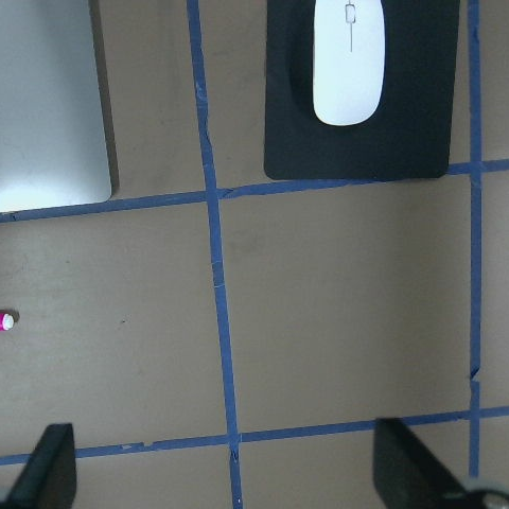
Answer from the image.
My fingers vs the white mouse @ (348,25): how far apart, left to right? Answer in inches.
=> Right 4.8 in.
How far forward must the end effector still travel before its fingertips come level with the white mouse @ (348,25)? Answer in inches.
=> ~10.4 in.
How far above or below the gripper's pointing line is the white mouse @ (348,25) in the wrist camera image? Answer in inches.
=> Up 8.8 in.
